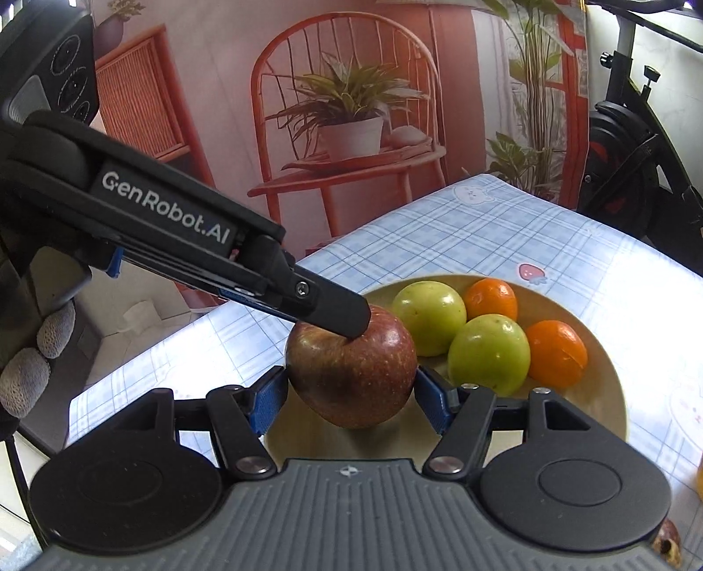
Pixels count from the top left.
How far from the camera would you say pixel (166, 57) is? 45 cm
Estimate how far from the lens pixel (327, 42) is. 51 cm
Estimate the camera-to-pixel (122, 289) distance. 104 cm
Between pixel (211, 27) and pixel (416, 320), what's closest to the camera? Pixel (416, 320)
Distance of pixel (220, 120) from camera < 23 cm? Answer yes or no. No
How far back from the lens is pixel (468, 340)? 15 cm
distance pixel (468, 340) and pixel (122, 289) 127 cm
